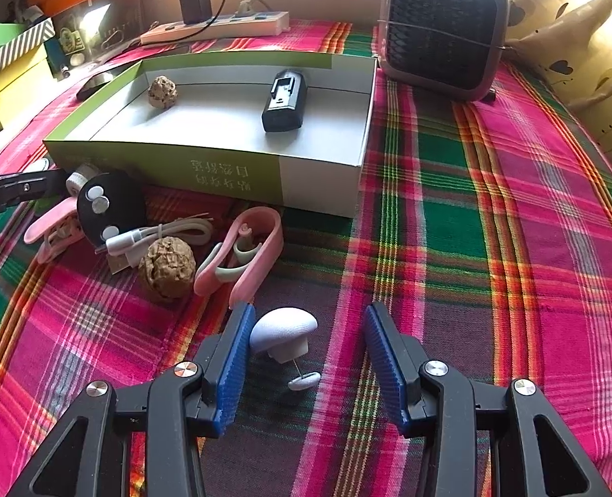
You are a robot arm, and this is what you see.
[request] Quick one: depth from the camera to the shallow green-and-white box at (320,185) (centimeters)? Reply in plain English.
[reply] Around 14.5 cm.
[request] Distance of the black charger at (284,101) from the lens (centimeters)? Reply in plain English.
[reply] Roughly 19.4 cm.
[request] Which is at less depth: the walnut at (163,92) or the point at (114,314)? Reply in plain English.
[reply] Pretty sure it's the point at (114,314).
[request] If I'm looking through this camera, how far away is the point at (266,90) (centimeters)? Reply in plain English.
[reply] That's 24.2 cm.
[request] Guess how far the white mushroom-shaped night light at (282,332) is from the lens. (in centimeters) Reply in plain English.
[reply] Estimated at 10.3 cm.
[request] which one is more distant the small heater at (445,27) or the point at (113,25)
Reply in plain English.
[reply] The point at (113,25), it's more distant.
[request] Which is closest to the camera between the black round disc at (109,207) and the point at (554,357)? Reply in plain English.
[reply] The point at (554,357) is closer to the camera.
